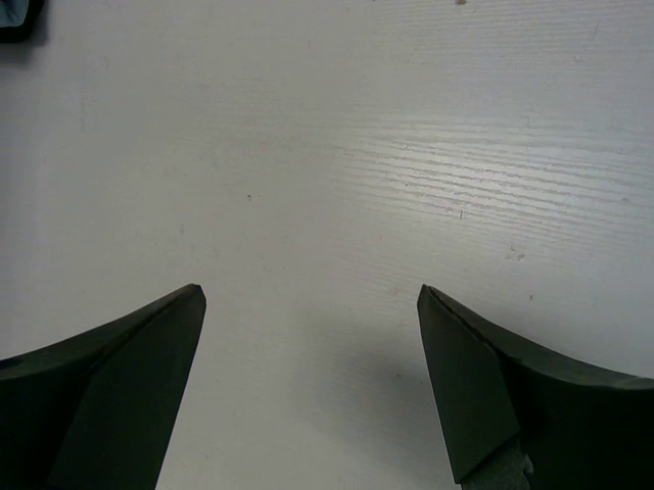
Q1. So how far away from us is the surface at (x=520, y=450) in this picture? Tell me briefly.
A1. The estimated depth of the surface at (x=520, y=450) from the camera is 7.3 cm.

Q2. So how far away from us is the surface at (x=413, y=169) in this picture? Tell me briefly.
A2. The estimated depth of the surface at (x=413, y=169) from the camera is 24.8 cm.

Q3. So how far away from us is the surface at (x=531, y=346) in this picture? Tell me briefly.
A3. The estimated depth of the surface at (x=531, y=346) from the camera is 9.0 cm.

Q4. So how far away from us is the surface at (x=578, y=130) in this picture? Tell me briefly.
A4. The estimated depth of the surface at (x=578, y=130) from the camera is 21.1 cm.

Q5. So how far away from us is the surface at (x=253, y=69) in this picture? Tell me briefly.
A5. The estimated depth of the surface at (x=253, y=69) from the camera is 29.8 cm.

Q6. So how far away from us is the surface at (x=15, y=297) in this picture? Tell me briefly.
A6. The estimated depth of the surface at (x=15, y=297) from the camera is 42.1 cm.

